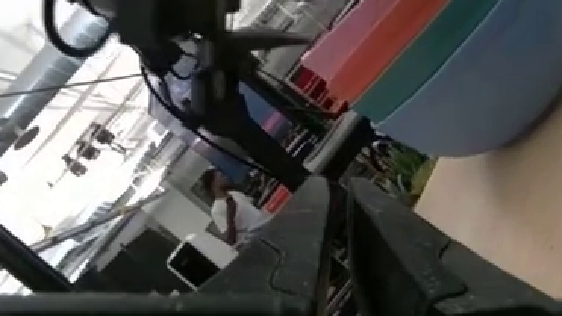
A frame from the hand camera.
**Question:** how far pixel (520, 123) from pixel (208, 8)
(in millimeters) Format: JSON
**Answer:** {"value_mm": 258}

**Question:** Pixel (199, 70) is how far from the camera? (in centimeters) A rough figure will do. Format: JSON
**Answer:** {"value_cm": 43}

